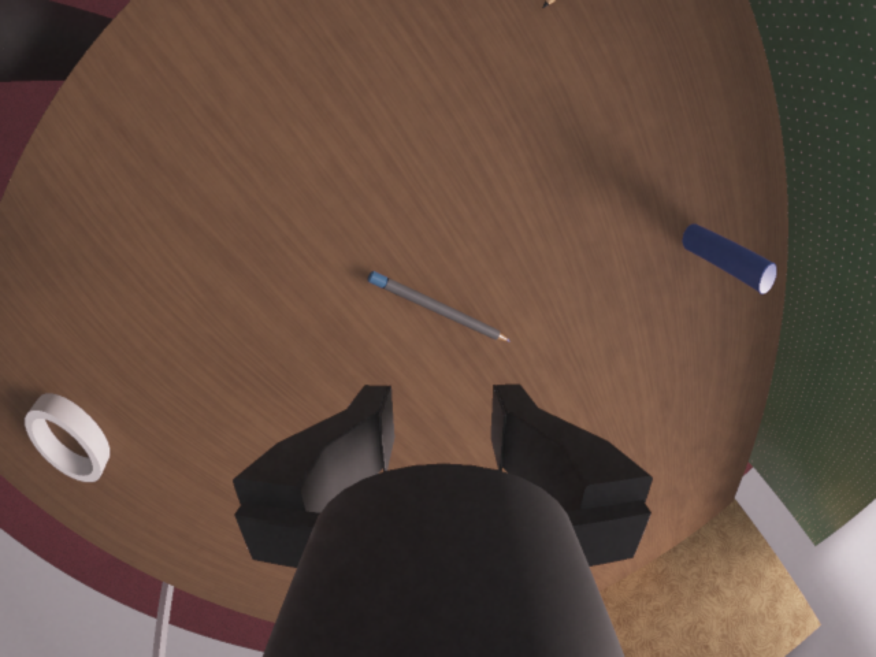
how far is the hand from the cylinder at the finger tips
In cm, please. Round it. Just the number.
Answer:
23
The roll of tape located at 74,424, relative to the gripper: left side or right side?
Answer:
left
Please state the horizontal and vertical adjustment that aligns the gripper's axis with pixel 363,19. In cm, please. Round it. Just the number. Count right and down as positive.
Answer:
[-4, -19]
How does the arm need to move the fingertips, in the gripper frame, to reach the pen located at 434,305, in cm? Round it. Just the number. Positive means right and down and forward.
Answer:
[0, -2, 10]
